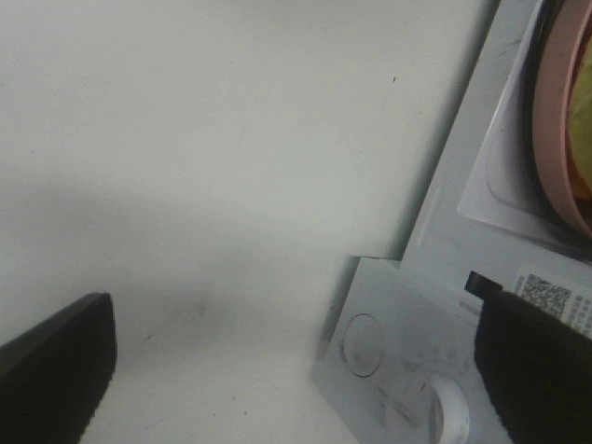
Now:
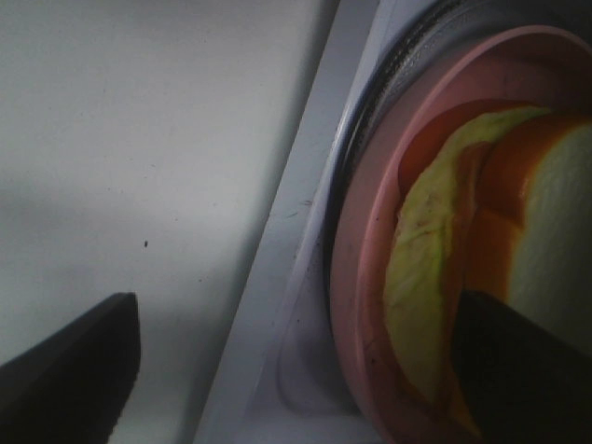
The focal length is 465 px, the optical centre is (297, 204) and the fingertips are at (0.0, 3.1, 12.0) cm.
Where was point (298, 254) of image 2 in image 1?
[510, 74]
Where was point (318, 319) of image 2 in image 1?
[515, 132]
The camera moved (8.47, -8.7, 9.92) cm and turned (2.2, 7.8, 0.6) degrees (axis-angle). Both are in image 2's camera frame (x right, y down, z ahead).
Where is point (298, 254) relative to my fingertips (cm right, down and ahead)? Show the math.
Match in image 1: (510, 74)
Lens distortion: small
With the camera's turn undone = (510, 74) rotated by (-2.2, -7.8, -0.6) degrees = (435, 97)
Shift in y = 97 - 254 = -157 px
Pixels from centre = 97 - 204 = -107 px
Depth = (focal length · move down - pixels from centre · move ahead) / shift = (465 · (-8.7) - (-107) · 9.92) / (-157) = (-4045.5 - (-1061.44)) / (-157) = -2984.06 / (-157) = 19.0 cm
Right of the camera = (x - centre x) · depth / focal length = (298 - 297) · 19.0 / 465 = 0.0 cm
Down from the camera = (y - centre y) · depth / focal length = (254 - 204) · 19.0 / 465 = 2.0 cm
Offset = (right, down, depth) - fingertips = (0.0, 2.0, 19.0) - (0.0, 3.1, 12.0) = (0.0, -1.1, 7.0) cm
Between the fingers? no
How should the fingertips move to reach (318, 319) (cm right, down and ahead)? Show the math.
Match in image 1: (515, 132)
Lens distortion: small
With the camera's turn undone = (515, 132) rotated by (-2.2, -7.8, -0.6) degrees = (440, 152)
Shift in y = 152 - 319 = -167 px
Pixels from centre = 152 - 204 = -52 px
Depth = (focal length · move down - pixels from centre · move ahead) / shift = (465 · (-8.7) - (-52) · 9.92) / (-167) = (-4045.5 - (-515.84)) / (-167) = -3529.66 / (-167) = 21.1 cm
Right of the camera = (x - centre x) · depth / focal length = (318 - 297) · 21.1 / 465 = 1.0 cm
Down from the camera = (y - centre y) · depth / focal length = (319 - 204) · 21.1 / 465 = 5.2 cm
Offset = (right, down, depth) - fingertips = (1.0, 5.2, 21.1) - (0.0, 3.1, 12.0) = (1.0, 2.1, 9.1) cm
Between the fingers? no
